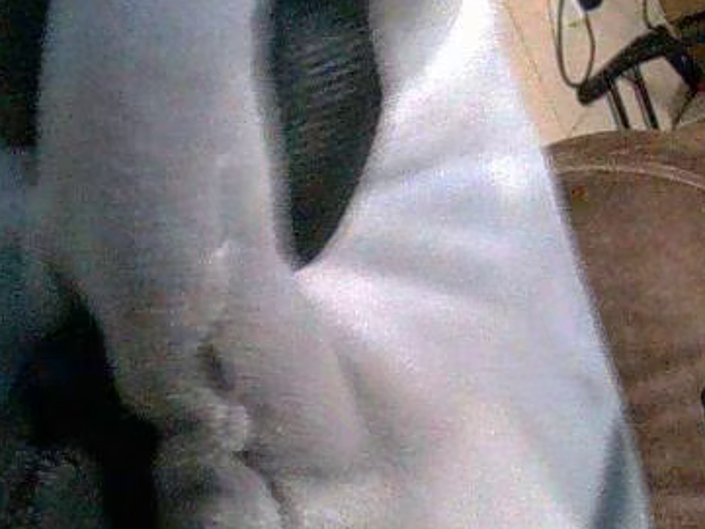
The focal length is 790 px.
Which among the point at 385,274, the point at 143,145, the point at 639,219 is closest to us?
the point at 143,145

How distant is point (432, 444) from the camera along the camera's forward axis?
81mm

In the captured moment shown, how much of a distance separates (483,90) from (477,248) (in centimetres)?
2.2

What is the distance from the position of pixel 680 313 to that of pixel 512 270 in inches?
20.79

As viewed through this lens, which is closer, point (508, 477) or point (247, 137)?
point (247, 137)

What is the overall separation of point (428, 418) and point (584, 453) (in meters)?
0.04

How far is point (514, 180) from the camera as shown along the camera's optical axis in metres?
0.11

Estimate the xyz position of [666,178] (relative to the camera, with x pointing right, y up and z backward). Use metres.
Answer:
(0.240, 0.065, -0.599)

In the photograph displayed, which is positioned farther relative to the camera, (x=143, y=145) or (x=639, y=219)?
(x=639, y=219)

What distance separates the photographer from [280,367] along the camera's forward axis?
0.06 meters

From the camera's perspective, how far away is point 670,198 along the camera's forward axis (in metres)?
0.59

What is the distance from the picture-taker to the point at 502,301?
0.335ft

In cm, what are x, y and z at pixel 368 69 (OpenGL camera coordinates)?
(0.1, 1.5, -6.2)

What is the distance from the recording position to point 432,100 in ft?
0.32

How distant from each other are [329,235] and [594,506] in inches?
2.44

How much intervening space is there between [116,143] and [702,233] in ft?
1.94

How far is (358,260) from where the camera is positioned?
0.08m

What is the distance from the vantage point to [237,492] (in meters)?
0.07

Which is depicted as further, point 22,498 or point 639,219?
point 639,219

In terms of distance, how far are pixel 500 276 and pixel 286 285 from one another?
4.7cm

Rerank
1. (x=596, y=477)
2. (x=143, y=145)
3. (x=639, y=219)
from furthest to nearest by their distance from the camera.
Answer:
(x=639, y=219)
(x=596, y=477)
(x=143, y=145)

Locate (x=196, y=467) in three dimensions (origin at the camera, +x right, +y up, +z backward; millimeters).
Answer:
(-13, -17, -64)

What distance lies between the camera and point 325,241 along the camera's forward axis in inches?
2.56
